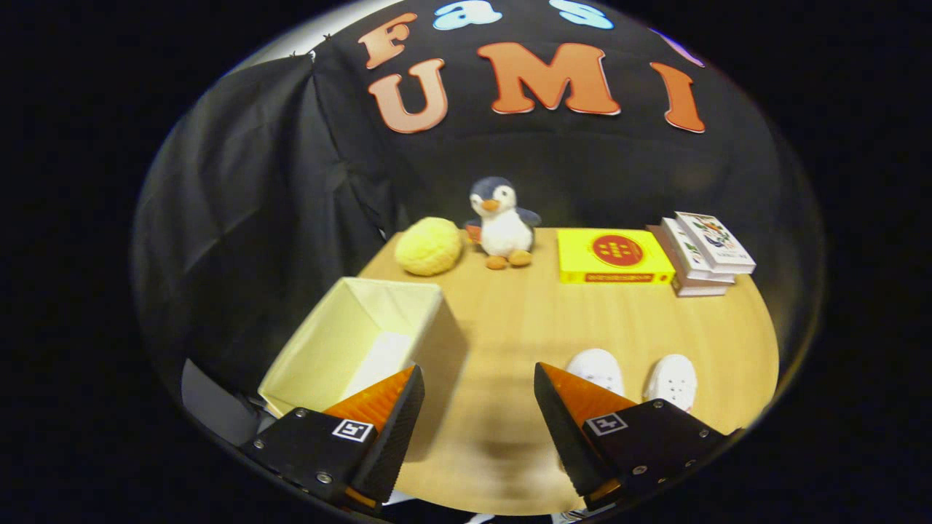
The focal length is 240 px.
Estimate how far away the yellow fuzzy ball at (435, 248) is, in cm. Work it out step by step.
Real size ~ 14.1 cm
Opposite edges: (402, 235), (458, 258)
Apparent size = sqrt((458 - 402)**2 + (258 - 235)**2) = 61 px
Depth = focal length * real size / apparent size = 240 * 14.1 / 61 = 55.5 cm
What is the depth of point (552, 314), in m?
0.404
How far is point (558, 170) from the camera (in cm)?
58.7
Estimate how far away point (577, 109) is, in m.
0.433
